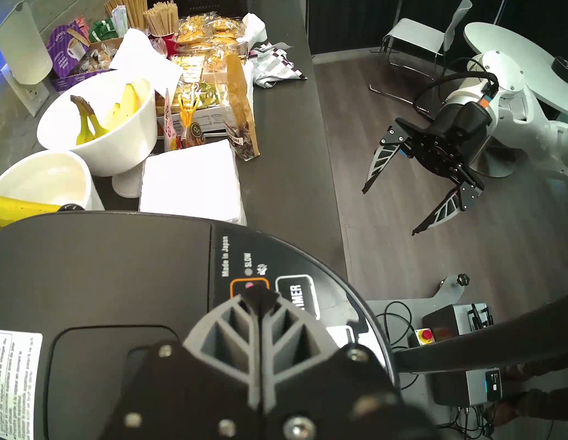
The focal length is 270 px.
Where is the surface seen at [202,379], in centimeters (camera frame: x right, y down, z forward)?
(-2.0, 4.1, 6.4)

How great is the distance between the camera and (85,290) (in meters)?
0.112

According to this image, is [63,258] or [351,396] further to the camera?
[63,258]

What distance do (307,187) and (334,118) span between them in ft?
5.109

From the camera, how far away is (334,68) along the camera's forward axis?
89.68 inches

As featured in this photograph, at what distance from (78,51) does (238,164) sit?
1.532 ft

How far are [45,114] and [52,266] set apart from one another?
1.554ft

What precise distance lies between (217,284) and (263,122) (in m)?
0.613

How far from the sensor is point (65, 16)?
1.528 ft

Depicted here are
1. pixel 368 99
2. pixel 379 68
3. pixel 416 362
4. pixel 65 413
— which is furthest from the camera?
pixel 379 68

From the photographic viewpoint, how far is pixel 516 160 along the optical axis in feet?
5.996

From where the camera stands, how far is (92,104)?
46.8 centimetres

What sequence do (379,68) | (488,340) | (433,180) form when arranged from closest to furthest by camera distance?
(488,340), (433,180), (379,68)

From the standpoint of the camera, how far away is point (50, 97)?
0.467 metres

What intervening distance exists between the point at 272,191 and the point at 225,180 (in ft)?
0.443

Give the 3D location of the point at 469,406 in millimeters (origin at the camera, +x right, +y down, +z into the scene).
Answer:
(642, 626, 780)

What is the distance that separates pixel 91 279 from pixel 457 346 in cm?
81.4

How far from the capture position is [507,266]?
1.406 meters

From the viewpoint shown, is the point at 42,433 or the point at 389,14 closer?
the point at 42,433

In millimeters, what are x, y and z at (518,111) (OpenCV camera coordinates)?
(351, -162, 350)

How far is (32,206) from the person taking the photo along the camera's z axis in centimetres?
27.2

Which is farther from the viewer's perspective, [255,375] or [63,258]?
[63,258]

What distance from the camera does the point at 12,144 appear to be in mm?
379
